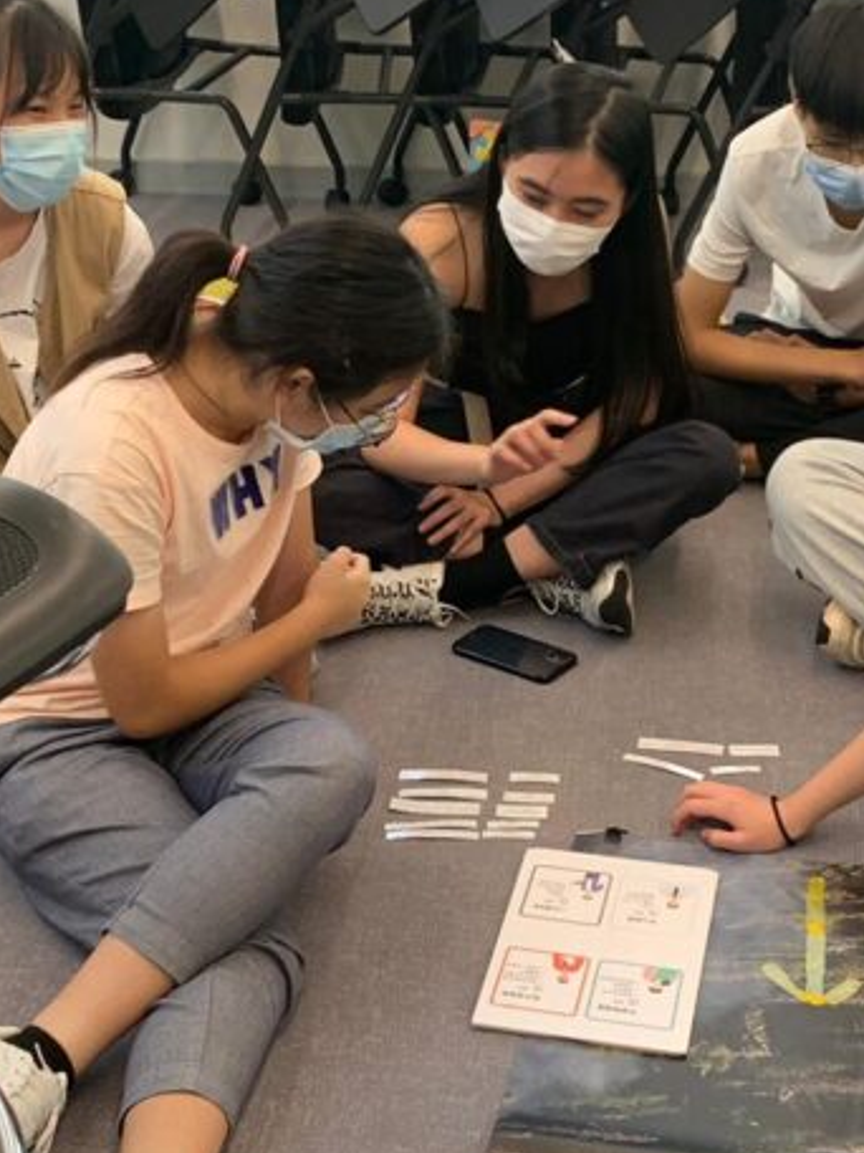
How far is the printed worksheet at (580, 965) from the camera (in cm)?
170.4
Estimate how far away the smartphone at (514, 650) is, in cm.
225.0
